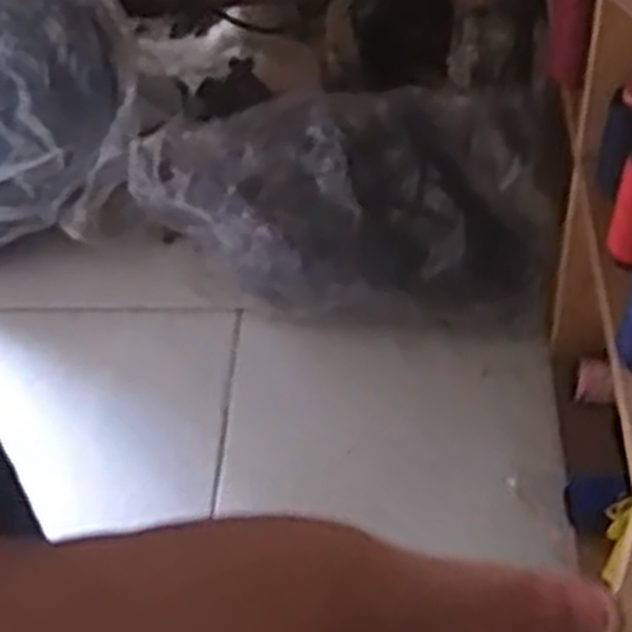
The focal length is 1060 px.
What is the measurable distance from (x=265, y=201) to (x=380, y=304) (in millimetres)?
174

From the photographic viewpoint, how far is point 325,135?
3.941 feet

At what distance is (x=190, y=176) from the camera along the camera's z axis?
46.88 inches

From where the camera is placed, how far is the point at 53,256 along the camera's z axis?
1.332 m

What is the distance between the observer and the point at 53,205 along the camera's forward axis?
4.265 ft

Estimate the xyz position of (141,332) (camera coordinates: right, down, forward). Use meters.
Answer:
(-0.206, 0.018, 1.275)

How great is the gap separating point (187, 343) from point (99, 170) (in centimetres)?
22.4

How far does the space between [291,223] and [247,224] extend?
0.049 metres

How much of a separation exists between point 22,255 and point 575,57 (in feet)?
2.404

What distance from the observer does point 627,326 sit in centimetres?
75.6

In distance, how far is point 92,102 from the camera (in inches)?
50.30

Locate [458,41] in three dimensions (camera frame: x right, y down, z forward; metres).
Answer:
(0.185, -0.358, 1.358)

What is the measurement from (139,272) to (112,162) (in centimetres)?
15.5

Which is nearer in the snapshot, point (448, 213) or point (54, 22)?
point (448, 213)

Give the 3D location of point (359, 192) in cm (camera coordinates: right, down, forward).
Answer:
(4.7, -13.3, 113.3)

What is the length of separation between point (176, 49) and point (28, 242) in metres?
0.330

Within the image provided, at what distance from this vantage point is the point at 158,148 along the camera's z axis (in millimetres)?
1201

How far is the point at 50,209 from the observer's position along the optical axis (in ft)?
4.285

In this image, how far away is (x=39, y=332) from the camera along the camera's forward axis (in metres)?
1.283

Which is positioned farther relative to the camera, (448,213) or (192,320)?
(192,320)
